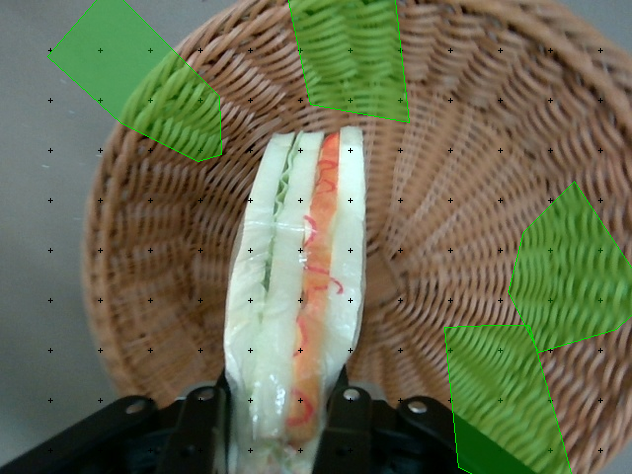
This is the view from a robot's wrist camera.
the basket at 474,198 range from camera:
0.21 m
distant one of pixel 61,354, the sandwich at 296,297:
pixel 61,354
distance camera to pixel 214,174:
0.22 m
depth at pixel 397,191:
0.21 m
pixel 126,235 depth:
0.20 m
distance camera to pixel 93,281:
0.20 m
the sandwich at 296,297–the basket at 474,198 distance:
0.13 m
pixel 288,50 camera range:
0.18 m
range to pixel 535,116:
0.19 m
